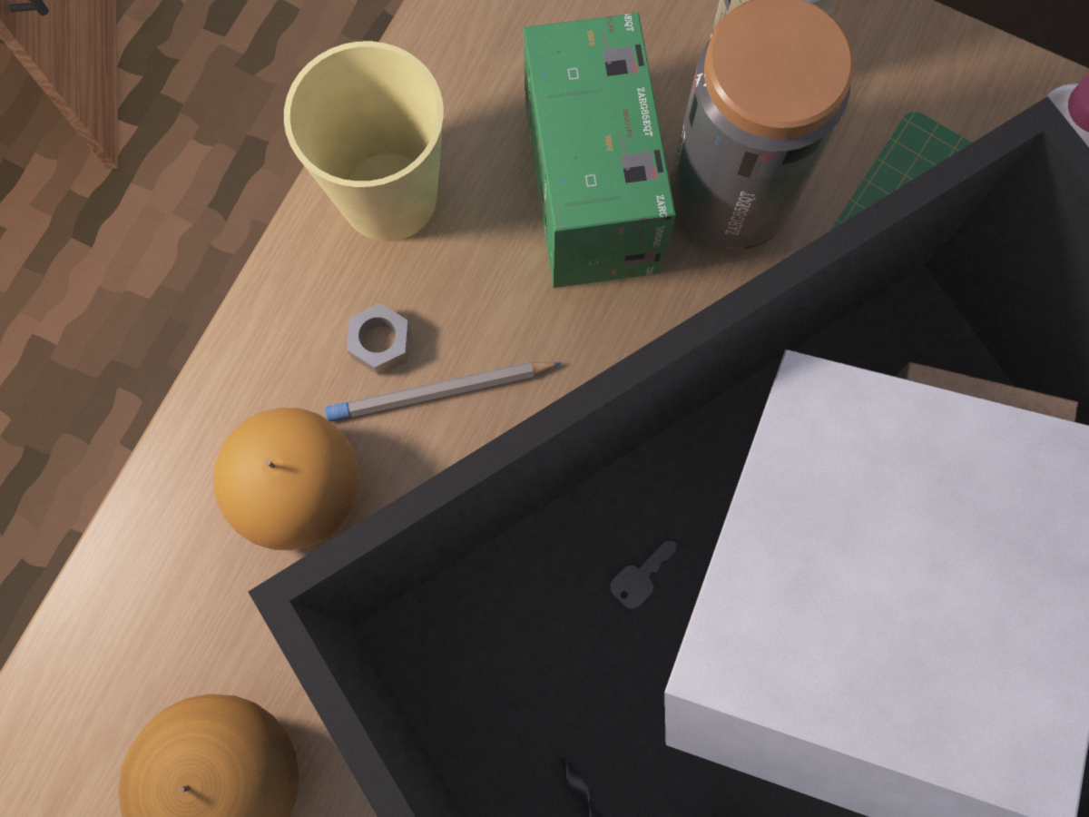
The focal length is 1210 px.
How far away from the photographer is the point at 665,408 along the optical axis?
0.600 m

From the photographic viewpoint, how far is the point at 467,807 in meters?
0.618

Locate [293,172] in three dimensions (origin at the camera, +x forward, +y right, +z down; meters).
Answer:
(1.584, -0.328, -0.309)

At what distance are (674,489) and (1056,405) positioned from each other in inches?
7.74

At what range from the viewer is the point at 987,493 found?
1.591ft

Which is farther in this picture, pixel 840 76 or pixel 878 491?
pixel 840 76

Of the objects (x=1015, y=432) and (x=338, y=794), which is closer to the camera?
(x=1015, y=432)

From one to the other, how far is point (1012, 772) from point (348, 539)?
260 millimetres

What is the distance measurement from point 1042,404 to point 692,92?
224 millimetres

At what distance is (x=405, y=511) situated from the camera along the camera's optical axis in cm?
48.6

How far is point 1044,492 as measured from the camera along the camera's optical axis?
19.01 inches

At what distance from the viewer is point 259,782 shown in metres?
0.561

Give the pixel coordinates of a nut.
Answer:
(369,322)

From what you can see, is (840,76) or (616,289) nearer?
(840,76)

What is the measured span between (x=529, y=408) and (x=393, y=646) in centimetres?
14.8

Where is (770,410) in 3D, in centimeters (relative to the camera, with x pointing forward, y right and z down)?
(51.6, 9.7, 0.1)

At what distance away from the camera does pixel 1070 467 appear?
1.601 feet

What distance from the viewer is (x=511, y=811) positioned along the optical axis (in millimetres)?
618

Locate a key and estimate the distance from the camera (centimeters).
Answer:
(640, 578), 64.2 centimeters
